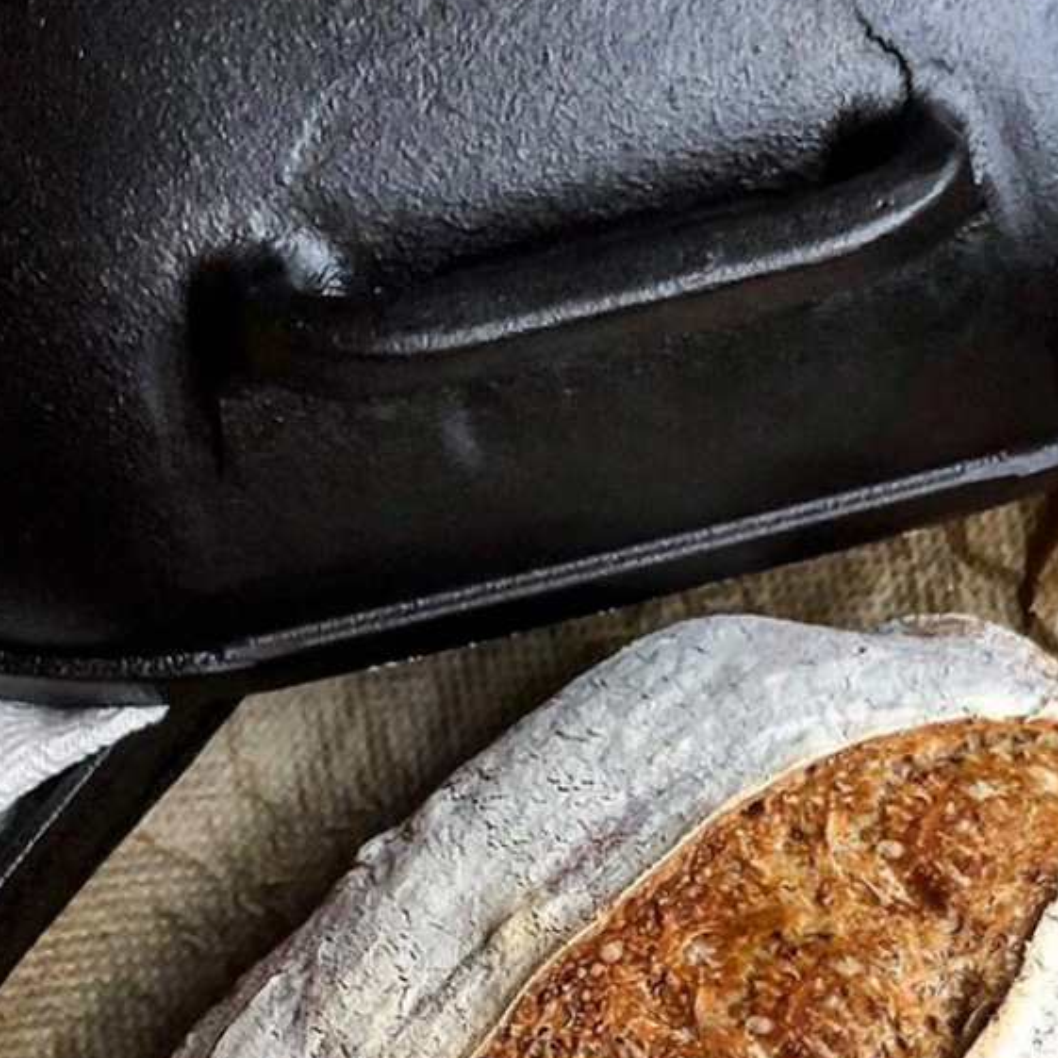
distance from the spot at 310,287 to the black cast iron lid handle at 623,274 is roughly 4.9 cm
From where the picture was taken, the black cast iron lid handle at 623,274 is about 51.9 cm away.
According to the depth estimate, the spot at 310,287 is 53.5 cm from the camera.
